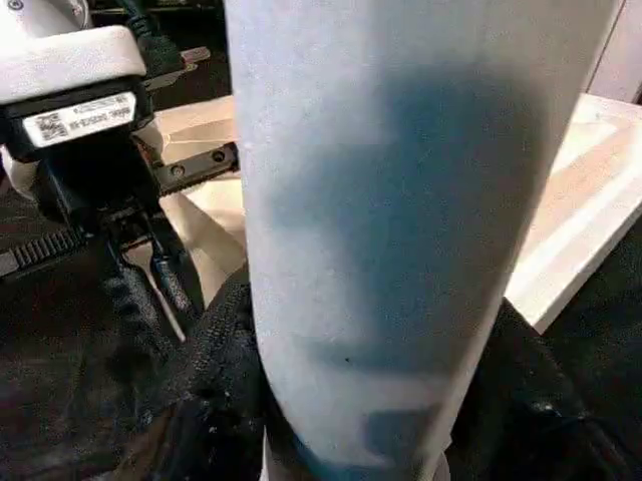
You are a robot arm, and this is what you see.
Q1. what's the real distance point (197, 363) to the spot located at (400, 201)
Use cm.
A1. 4.7 centimetres.

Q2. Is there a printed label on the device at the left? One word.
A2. Yes

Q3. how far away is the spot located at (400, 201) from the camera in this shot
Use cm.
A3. 4.5 centimetres.

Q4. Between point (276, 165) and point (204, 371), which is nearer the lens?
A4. Point (276, 165).

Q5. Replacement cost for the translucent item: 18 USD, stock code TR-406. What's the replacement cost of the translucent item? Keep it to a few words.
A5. 18 USD

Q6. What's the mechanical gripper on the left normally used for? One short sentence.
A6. It is used to grasp and move objects.

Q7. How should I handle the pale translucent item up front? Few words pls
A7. Gently, without squeezing hard.

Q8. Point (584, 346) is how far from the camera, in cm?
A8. 21.2 centimetres.

